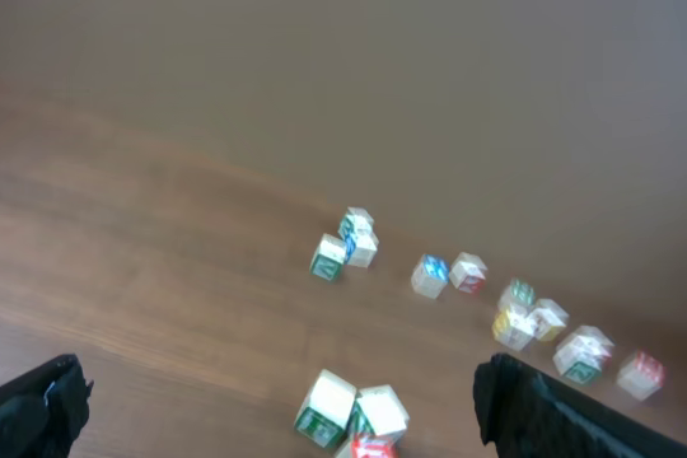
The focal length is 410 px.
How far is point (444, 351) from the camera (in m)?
0.427
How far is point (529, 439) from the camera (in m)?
0.080
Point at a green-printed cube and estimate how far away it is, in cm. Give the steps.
Position in the image: (330, 253)
Opposite edges: (321, 276), (338, 239)
Apparent span = sqrt((338 - 321)**2 + (276 - 239)**2) = 41 px
Actual span ~ 4.6 cm
Depth = focal length * actual span / apparent span = 410 * 4.6 / 41 = 46.0 cm
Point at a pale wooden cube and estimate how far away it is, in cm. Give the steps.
Position in the image: (429, 279)
Opposite edges: (415, 269), (446, 284)
Apparent span = sqrt((446 - 415)**2 + (284 - 269)**2) = 34 px
Actual span ~ 4.0 cm
Depth = focal length * actual span / apparent span = 410 * 4.0 / 34 = 48.2 cm
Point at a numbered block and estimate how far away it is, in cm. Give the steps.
Position in the image: (325, 412)
Opposite edges: (306, 399), (348, 420)
Apparent span = sqrt((348 - 306)**2 + (420 - 399)**2) = 47 px
Actual span ~ 3.1 cm
Depth = focal length * actual span / apparent span = 410 * 3.1 / 47 = 27.0 cm
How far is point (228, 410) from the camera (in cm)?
28.3
